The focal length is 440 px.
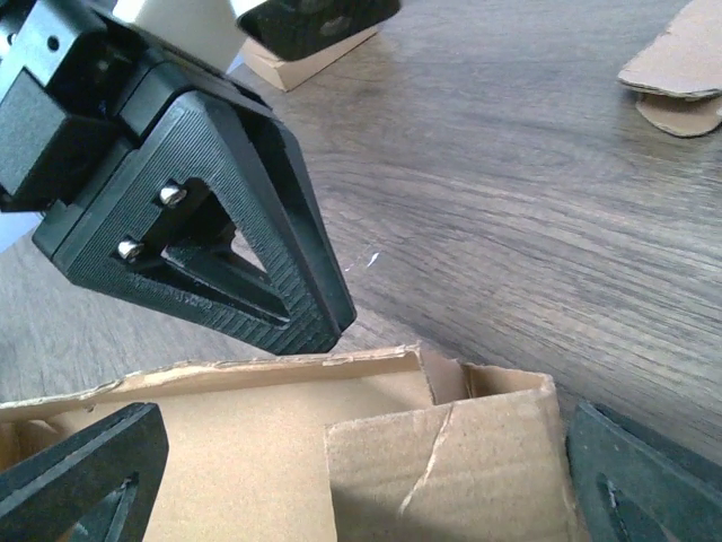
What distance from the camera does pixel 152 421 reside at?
0.296 ft

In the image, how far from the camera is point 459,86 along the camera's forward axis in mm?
368

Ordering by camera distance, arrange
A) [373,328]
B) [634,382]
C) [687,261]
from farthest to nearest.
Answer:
[373,328], [687,261], [634,382]

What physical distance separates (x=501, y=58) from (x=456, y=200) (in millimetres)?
175

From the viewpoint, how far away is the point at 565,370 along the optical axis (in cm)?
18.4

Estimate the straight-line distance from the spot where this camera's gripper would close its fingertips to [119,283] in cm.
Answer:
8.4

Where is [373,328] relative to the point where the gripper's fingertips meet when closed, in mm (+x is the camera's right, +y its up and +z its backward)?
(7, 3, -145)

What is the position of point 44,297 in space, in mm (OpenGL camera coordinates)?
(-310, -26, -430)

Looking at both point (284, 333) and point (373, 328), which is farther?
point (373, 328)

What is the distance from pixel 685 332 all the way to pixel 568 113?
174 millimetres

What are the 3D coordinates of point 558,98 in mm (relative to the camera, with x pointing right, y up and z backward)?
(139, 120, -304)

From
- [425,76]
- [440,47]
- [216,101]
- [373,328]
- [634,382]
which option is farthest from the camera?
[440,47]

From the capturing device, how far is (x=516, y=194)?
0.858ft

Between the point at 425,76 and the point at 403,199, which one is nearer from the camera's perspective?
the point at 403,199

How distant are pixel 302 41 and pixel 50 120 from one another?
0.07 m

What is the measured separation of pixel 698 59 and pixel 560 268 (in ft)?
0.54

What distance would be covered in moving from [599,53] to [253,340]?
0.33m

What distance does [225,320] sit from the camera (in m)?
0.13

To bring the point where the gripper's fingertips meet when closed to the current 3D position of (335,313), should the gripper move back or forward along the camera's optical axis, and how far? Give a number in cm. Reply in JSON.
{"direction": "forward", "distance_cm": 6.1}

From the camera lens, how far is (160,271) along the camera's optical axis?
13.3cm

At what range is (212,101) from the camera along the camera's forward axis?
115 mm

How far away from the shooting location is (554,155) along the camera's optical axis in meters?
0.27

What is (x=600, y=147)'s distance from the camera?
258 mm

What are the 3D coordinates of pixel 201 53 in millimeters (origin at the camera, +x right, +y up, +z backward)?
(-51, 70, -142)

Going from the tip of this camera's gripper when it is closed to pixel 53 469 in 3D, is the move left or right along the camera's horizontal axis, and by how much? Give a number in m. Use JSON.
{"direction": "left", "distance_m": 0.046}

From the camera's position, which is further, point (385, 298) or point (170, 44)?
point (385, 298)

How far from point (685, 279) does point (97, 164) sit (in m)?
0.23
